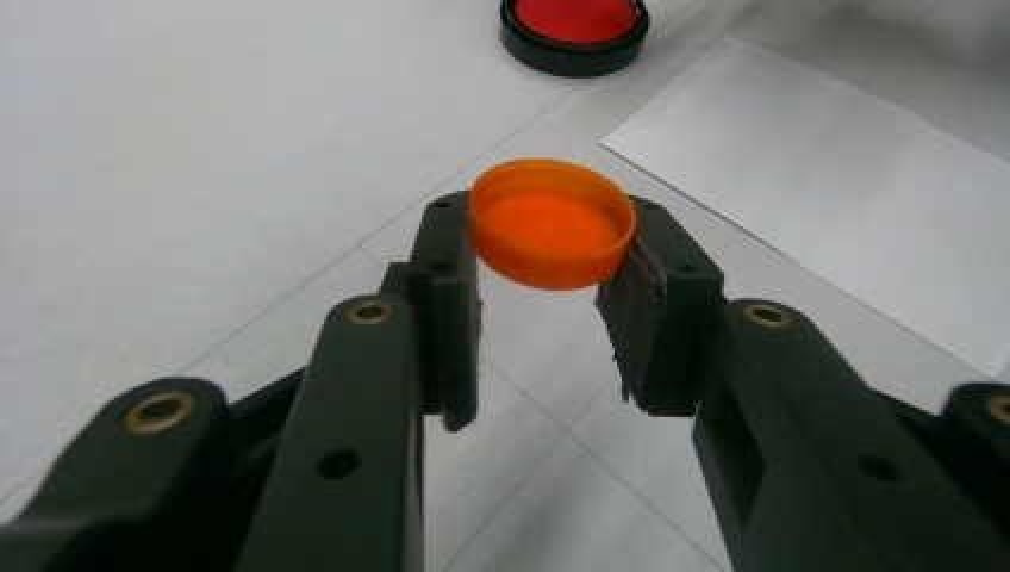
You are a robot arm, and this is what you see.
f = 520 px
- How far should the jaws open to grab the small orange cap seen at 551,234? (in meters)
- 0.032 m
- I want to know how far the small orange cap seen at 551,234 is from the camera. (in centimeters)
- 10.1 cm
